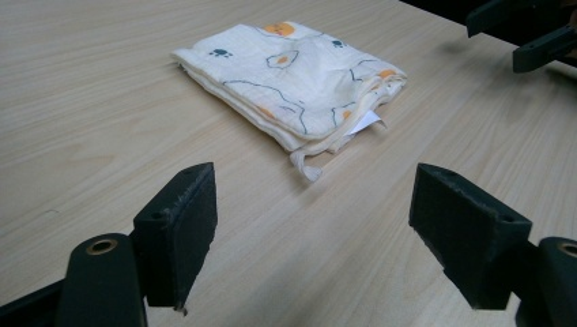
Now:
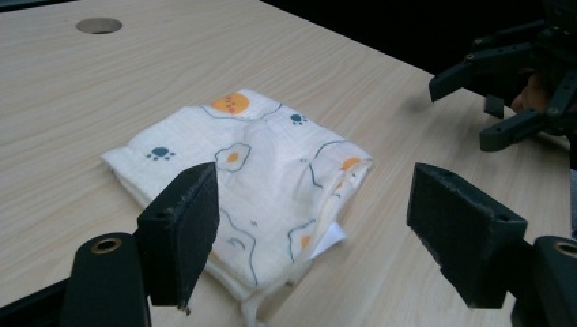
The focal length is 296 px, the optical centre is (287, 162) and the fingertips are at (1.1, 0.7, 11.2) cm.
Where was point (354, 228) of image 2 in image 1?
[389, 123]
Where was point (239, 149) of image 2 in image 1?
[288, 54]
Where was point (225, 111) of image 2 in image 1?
[274, 33]
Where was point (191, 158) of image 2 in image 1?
[246, 58]
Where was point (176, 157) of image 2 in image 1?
[233, 57]
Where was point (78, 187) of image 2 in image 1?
[152, 76]
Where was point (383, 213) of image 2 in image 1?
[415, 118]
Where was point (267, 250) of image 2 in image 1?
[314, 115]
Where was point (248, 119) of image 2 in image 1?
[294, 39]
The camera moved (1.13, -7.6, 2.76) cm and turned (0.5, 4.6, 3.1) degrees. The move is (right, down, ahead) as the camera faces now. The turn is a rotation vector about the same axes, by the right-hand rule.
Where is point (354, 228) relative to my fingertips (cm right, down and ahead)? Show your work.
Match in image 1: (389, 123)
Lens distortion: small
With the camera's turn undone = (389, 123) rotated by (-0.5, -4.6, -3.1) degrees = (361, 122)
Disparity in y = 122 − 228 = -106 px
Pixels from centre = 122 − 162 = -40 px
Depth = (focal length × move down − pixels from centre × move ahead) / disparity = (296 × (-7.6) − (-40) × 2.76) / (-106) = (-2249.6 − (-110.4)) / (-106) = -2139.2 / (-106) = 20.2 cm
Right of the camera = (x − centre x) × depth / focal length = (354 − 287) × 20.2 / 296 = 4.6 cm
Down from the camera = (y − centre y) × depth / focal length = (228 − 162) × 20.2 / 296 = 4.5 cm
Offset = (right, down, depth) − fingertips = (4.6, 4.5, 20.2) − (1.1, 0.7, 11.2) = (3.5, 3.8, 9.0) cm
If I closed now, would that point be between the fingertips? no
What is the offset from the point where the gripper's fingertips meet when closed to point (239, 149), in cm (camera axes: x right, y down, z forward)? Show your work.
Match in image 1: (288, 54)
Lens distortion: small
With the camera's turn undone = (288, 54) rotated by (-0.5, -4.6, -3.1) degrees = (258, 57)
Disparity in y = 57 − 149 = -92 px
Pixels from centre = 57 − 162 = -105 px
Depth = (focal length × move down − pixels from centre × move ahead) / disparity = (296 × (-7.6) − (-105) × 2.76) / (-92) = (-2249.6 − (-289.8)) / (-92) = -1959.8 / (-92) = 21.3 cm
Right of the camera = (x − centre x) × depth / focal length = (239 − 287) × 21.3 / 296 = -3.5 cm
Down from the camera = (y − centre y) × depth / focal length = (149 − 162) × 21.3 / 296 = -0.9 cm
Offset = (right, down, depth) − fingertips = (-3.5, -0.9, 21.3) − (1.1, 0.7, 11.2) = (-4.6, -1.6, 10.1) cm
If I closed now, would that point be between the fingertips? no
